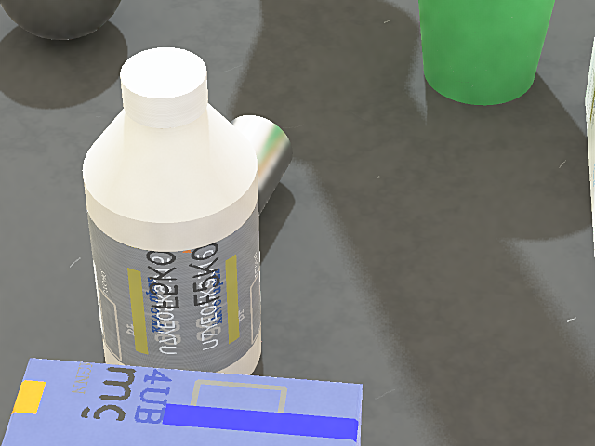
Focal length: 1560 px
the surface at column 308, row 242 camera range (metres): 0.681
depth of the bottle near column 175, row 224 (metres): 0.547
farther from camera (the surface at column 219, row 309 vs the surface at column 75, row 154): surface at column 75, row 154
